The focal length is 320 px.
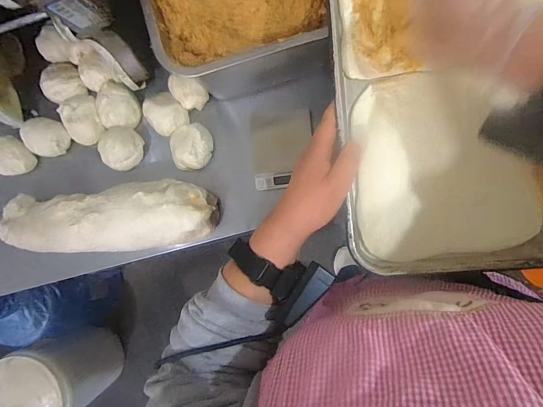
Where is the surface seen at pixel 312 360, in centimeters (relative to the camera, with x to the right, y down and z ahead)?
(3.4, 12.6, 25.3)

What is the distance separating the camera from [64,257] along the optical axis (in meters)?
1.140

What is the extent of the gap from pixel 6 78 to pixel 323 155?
58.4 cm

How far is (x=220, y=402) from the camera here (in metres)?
0.274

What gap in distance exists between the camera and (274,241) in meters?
0.319

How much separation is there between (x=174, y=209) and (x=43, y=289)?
0.842 metres

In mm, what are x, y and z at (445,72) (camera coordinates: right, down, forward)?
(177, -131, 319)

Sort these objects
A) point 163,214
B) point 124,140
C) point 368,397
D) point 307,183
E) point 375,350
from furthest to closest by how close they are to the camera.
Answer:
point 124,140, point 163,214, point 307,183, point 375,350, point 368,397

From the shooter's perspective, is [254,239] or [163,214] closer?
[254,239]

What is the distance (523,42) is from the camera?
22.7cm

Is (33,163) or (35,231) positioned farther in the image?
(33,163)

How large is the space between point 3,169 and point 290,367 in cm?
63.1

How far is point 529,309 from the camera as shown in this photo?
0.233 metres

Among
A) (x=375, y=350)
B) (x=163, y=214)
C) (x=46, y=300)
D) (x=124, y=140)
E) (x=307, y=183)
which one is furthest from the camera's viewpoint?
(x=46, y=300)

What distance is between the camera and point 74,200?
535mm

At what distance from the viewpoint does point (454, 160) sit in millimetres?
332

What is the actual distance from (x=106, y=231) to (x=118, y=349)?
101.8 cm

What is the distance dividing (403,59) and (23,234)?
0.592 m

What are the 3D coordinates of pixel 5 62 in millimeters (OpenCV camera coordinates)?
(-446, -237, 595)

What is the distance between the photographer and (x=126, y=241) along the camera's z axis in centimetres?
51.2

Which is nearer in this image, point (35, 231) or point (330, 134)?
point (330, 134)

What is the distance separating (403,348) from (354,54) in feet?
0.970

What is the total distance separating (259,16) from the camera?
0.449 metres
